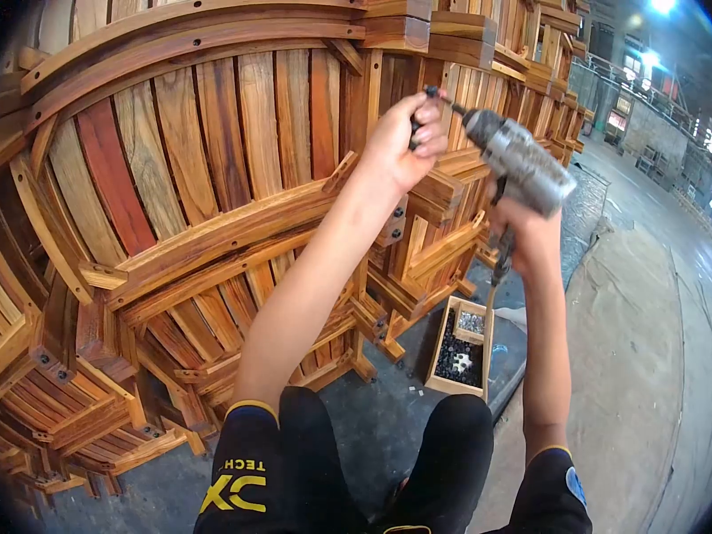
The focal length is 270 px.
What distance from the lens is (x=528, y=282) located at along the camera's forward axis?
256mm

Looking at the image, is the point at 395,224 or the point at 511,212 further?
the point at 395,224

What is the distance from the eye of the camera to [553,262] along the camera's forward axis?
8.76 inches

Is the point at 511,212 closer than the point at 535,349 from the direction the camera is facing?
Yes

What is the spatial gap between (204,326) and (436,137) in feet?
1.579

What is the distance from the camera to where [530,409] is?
28.1 cm

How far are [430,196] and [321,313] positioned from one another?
32.0 cm

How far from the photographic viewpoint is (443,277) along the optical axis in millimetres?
1050

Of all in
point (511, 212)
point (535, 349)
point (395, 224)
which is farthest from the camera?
point (395, 224)

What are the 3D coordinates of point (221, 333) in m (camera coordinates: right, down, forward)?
(-0.265, 0.130, 0.478)

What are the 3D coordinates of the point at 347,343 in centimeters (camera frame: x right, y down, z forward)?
(-2.8, 23.4, 81.7)

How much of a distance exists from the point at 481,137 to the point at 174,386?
62.4 cm

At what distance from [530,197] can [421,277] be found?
0.587 metres

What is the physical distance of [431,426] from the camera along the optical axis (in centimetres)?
40.7

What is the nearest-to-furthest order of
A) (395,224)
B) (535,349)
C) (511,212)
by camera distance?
(511,212) < (535,349) < (395,224)

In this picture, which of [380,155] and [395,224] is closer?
[380,155]

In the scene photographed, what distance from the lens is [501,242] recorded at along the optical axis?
29.2cm

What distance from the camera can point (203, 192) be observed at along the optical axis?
0.314 metres

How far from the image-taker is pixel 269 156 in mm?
349

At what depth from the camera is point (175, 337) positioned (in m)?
0.414

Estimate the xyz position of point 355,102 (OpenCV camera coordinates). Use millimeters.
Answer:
(-2, -245, 355)

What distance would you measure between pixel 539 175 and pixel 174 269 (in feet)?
1.348

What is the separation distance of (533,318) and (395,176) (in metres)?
0.226
